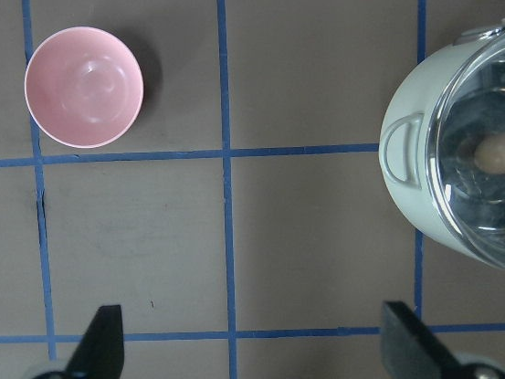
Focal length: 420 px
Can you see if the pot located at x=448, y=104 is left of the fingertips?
no

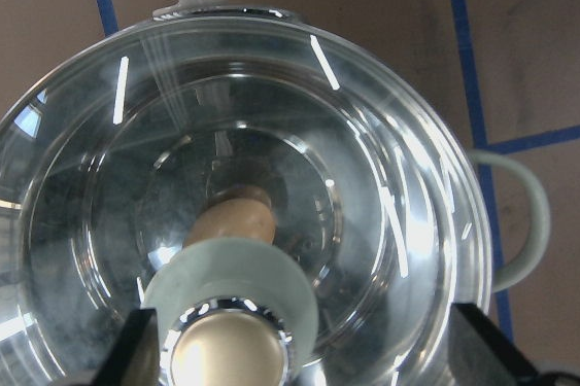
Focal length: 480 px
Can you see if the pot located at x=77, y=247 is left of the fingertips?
yes

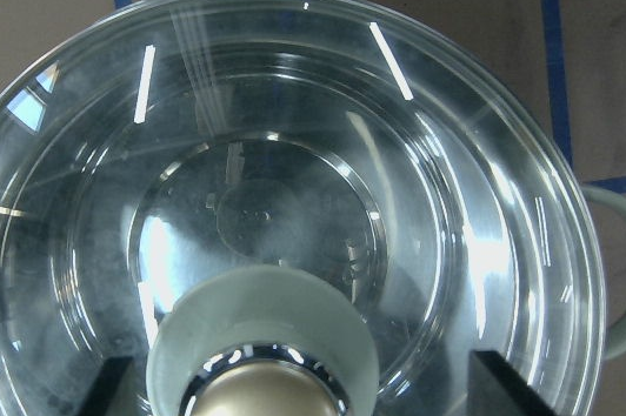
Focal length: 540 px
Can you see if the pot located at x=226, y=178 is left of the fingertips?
yes

